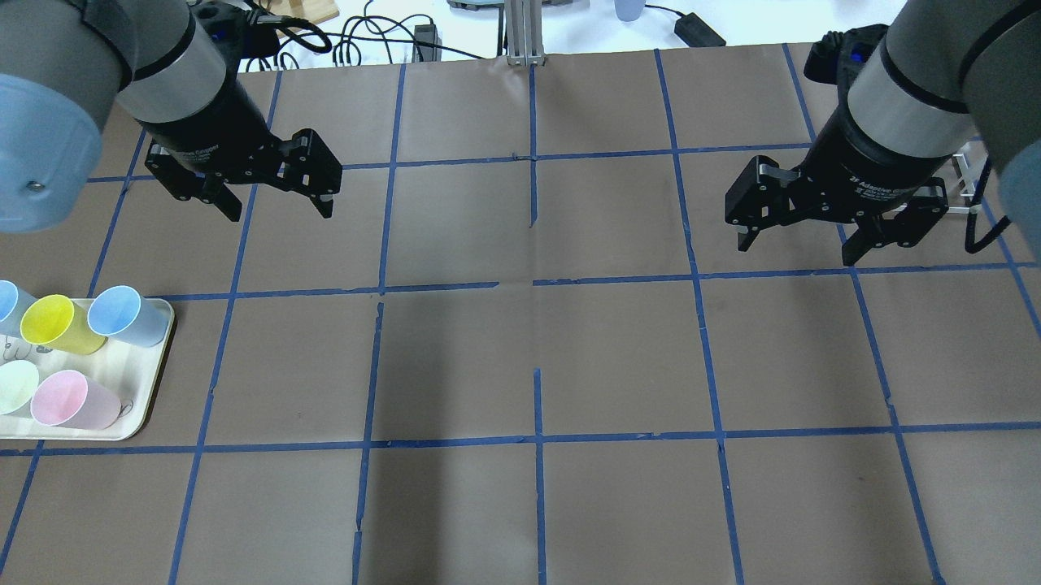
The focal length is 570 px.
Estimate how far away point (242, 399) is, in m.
0.83
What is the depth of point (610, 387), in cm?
80.7
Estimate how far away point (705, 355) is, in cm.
82.3
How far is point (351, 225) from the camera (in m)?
0.95
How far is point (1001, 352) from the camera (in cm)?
80.1
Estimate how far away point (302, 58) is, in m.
1.21
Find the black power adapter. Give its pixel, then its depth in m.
(427, 45), 1.186 m
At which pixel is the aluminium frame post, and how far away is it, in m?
(524, 18), 0.970 m
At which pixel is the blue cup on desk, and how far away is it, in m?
(626, 10), 1.188 m
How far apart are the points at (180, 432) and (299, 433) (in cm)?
17.7
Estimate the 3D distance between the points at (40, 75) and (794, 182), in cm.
45.3
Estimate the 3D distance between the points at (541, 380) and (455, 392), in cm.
12.4
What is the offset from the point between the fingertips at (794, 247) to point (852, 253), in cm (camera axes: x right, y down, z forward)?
4.1, 0.7, -2.0
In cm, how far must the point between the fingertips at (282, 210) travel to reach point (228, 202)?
4.8
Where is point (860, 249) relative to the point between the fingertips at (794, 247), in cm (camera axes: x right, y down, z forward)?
4.0, 0.4, -3.4
